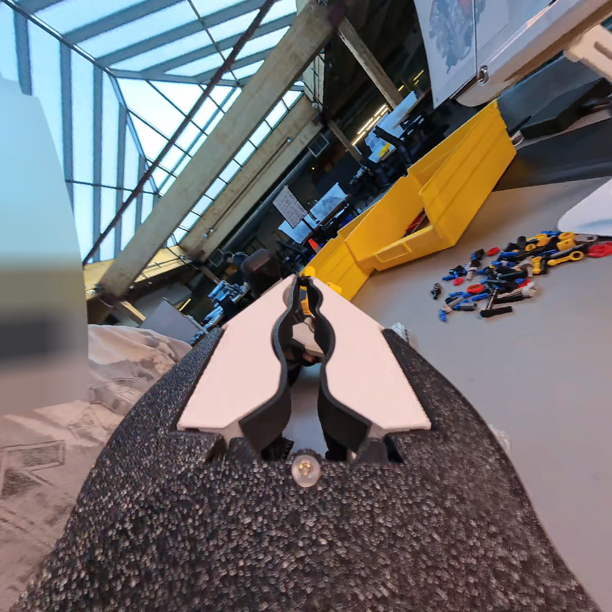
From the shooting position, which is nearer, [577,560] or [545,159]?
[577,560]

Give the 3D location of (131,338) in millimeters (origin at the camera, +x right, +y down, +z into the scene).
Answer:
(-304, 57, 446)

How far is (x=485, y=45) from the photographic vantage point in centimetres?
20.7

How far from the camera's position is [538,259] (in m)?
0.242

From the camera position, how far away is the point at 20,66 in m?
3.570

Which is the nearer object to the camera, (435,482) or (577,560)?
(435,482)

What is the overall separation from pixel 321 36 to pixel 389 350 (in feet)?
20.515

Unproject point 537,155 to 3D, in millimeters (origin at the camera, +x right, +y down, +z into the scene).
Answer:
(372, -243, 413)

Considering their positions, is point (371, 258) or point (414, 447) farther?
point (371, 258)

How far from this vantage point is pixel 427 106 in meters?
3.095

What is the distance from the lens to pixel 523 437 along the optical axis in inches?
6.07

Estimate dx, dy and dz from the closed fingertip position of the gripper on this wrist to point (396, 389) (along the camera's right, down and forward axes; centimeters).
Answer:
(2.6, 3.8, -7.9)

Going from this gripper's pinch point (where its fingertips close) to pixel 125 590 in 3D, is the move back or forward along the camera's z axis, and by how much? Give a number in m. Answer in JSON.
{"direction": "back", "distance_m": 0.115}

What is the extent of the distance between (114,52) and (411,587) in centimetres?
695.6

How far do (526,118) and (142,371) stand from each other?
3.322ft

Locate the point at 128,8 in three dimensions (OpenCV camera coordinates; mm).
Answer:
(-2675, -4491, 3872)

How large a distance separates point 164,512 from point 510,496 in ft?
0.219

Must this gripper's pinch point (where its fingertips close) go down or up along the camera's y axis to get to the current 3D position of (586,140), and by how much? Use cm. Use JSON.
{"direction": "up", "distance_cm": 20.3}

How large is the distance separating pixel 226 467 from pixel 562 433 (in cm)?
18.6

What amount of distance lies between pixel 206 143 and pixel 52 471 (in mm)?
5985

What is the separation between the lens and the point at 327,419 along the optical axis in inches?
2.96

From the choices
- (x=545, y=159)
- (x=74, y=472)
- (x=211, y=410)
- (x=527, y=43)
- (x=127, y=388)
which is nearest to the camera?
(x=211, y=410)

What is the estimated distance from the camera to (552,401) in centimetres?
15.7

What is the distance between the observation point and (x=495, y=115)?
0.443m

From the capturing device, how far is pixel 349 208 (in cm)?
272.0

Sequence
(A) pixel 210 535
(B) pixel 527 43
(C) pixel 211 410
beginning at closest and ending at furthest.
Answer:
1. (A) pixel 210 535
2. (C) pixel 211 410
3. (B) pixel 527 43

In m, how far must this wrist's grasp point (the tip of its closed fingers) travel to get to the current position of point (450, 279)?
0.264
